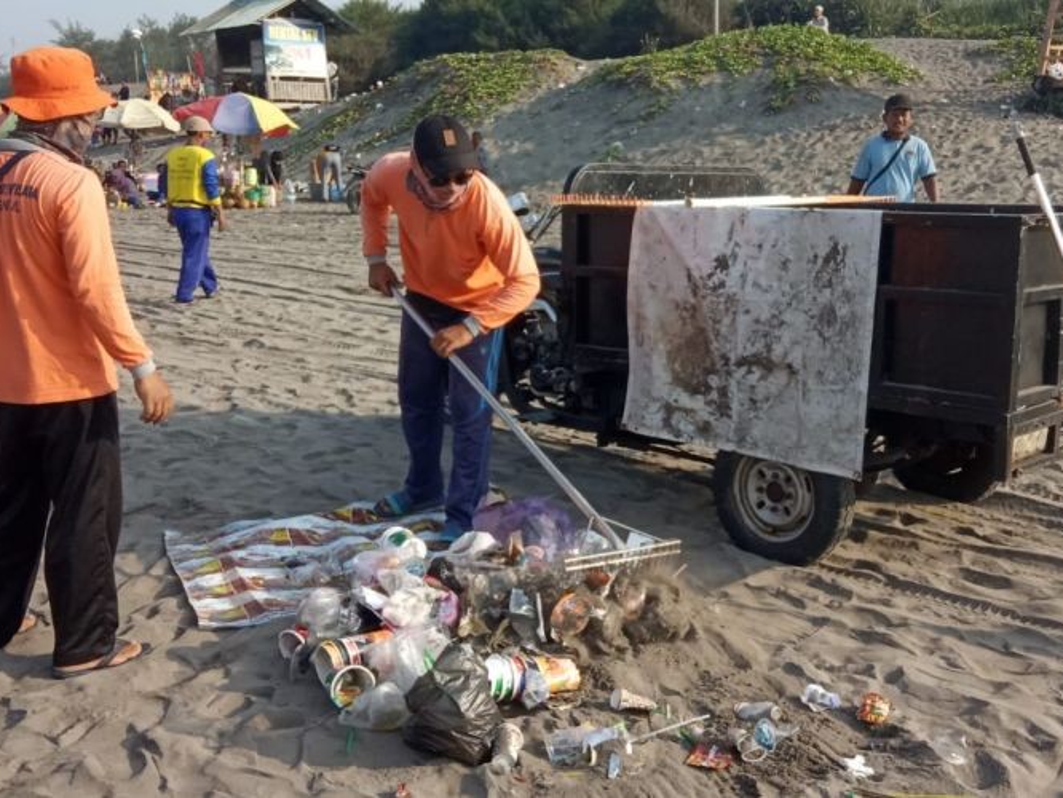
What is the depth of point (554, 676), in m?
4.086
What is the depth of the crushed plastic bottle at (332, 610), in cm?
432.8
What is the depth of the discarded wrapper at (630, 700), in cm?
400.8
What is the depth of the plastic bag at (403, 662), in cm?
399.8
